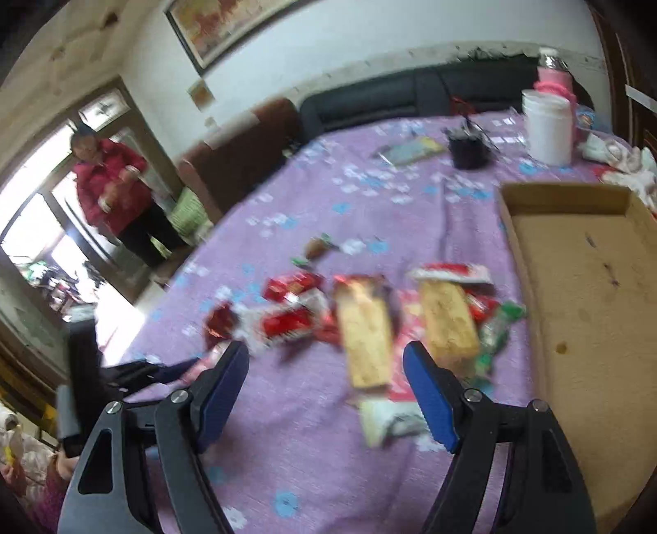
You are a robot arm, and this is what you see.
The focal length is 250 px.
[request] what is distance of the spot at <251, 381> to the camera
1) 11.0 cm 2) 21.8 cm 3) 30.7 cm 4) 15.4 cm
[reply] 2)
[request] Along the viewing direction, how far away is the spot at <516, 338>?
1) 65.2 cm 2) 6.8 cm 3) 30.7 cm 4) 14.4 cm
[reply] 4)
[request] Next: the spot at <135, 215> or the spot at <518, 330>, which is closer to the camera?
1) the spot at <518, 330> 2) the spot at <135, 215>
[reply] 1)
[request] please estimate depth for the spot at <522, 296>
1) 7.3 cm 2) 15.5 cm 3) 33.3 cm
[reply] 2)
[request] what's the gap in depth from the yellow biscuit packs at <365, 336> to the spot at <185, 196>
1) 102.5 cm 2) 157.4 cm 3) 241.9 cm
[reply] 3)
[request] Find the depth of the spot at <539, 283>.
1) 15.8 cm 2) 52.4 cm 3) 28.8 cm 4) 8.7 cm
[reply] 1)
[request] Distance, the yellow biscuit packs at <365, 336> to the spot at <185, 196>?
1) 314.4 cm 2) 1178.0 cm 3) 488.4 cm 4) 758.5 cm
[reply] 1)
